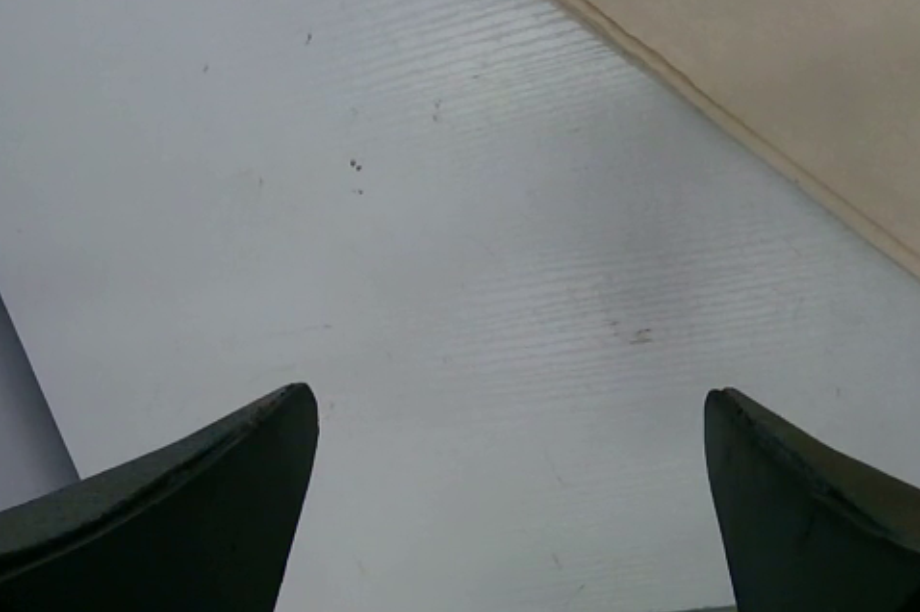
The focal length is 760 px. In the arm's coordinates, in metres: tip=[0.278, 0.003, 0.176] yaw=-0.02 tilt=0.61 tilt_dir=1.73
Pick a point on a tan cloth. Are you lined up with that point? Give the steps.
Tan cloth: pixel (919, 22)
Spot straight below the gripper: (581, 244)
Offset right in the picture ≈ 0.116 m
Offset up in the picture ≈ 0.082 m
Picture right, in the arm's axes = (cos(yaw), sin(yaw)) = (cos(-0.02), sin(-0.02)) = (1.000, -0.020)
Picture up, in the arm's axes = (-sin(yaw), cos(yaw)) = (0.020, 1.000)
Move = offset right * picture right + offset up * picture up = 0.116 * (1.000, -0.020) + 0.082 * (0.020, 1.000) = (0.118, 0.080) m
Goal = tip + move = (0.278, 0.003) + (0.118, 0.080) = (0.396, 0.083) m
Distance to move = sqrt(0.118^2 + 0.080^2) = 0.143 m
Lined up (within 0.02 m)? 0.143 >= 0.02, so no
